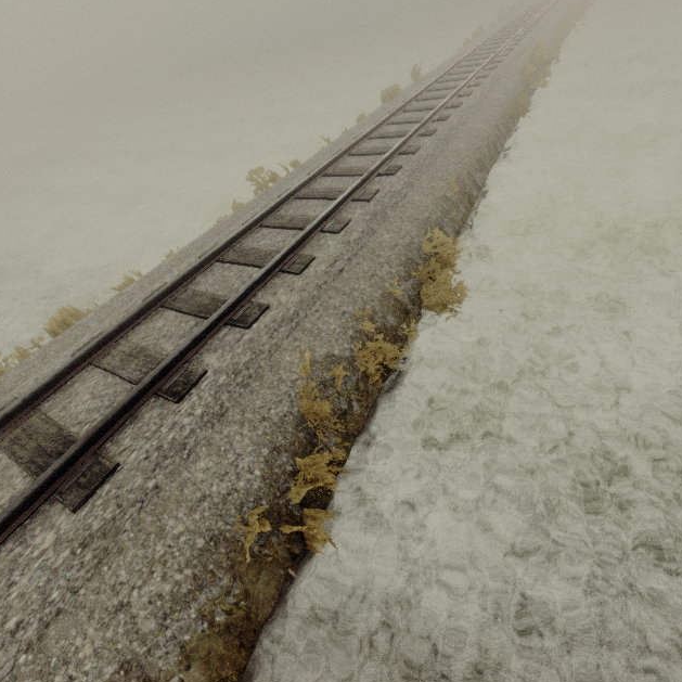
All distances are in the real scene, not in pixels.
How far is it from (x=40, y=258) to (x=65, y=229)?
243 centimetres

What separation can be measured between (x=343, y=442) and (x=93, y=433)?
2828 mm

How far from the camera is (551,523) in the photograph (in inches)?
138

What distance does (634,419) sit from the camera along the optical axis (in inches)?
164

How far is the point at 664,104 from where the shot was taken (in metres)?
11.9

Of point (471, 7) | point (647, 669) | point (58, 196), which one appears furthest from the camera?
point (471, 7)

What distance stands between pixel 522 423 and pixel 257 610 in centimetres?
357

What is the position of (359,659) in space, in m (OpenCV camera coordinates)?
(0.16, 2.74, 2.98)

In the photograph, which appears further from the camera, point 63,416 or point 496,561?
point 63,416

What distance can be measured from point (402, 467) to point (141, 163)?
2220 centimetres

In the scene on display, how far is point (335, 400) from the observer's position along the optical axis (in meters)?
4.37

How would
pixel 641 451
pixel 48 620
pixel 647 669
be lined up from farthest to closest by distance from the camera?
1. pixel 641 451
2. pixel 48 620
3. pixel 647 669

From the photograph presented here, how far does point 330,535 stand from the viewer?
147 inches

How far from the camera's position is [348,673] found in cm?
292

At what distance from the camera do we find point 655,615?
2.89 meters

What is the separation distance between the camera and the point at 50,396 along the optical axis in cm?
486

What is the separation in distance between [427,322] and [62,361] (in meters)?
5.83

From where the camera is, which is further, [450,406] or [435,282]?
[435,282]

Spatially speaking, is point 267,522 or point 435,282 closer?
point 267,522

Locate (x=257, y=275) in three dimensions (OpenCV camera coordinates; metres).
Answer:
(-1.37, -1.07, 5.70)

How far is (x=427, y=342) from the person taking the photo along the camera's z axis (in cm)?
561

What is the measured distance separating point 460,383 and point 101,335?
541cm

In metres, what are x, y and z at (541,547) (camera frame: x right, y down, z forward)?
(1.95, 2.00, 3.37)
